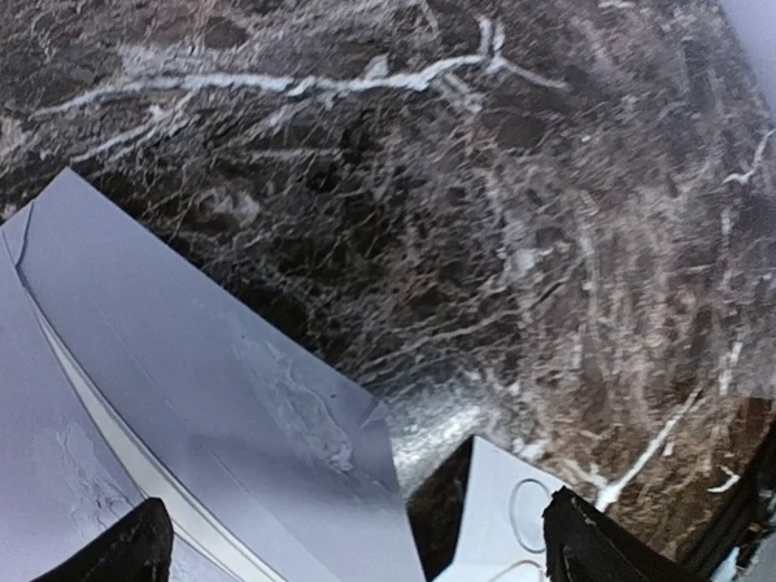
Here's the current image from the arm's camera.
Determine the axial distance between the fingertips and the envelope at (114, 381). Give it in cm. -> 3.9 cm
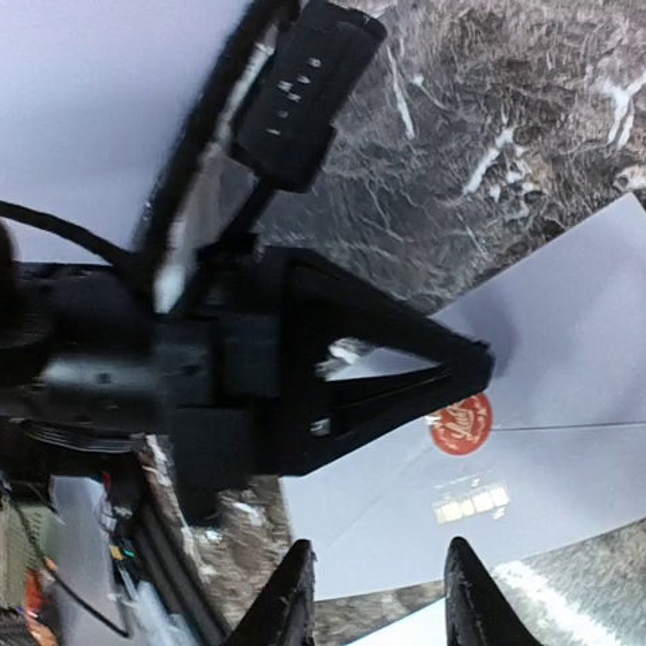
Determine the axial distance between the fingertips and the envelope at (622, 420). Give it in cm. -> 5.4 cm
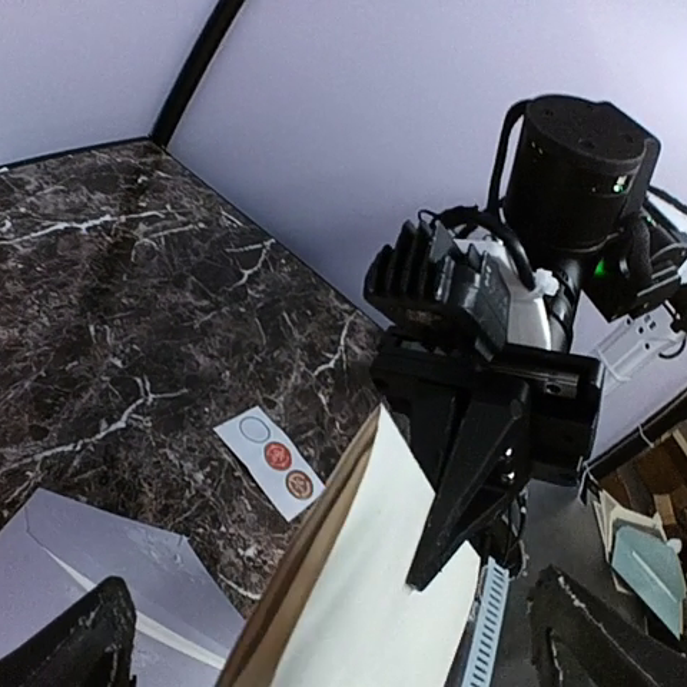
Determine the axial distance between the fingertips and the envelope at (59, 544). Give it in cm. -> 15.3 cm
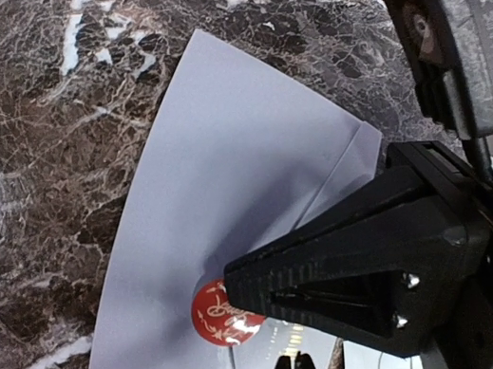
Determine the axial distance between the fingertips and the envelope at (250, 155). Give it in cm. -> 6.3 cm
